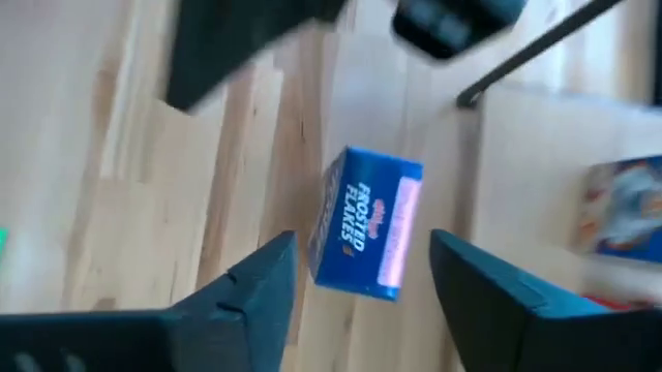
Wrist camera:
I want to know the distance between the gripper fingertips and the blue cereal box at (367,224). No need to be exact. ~54 mm
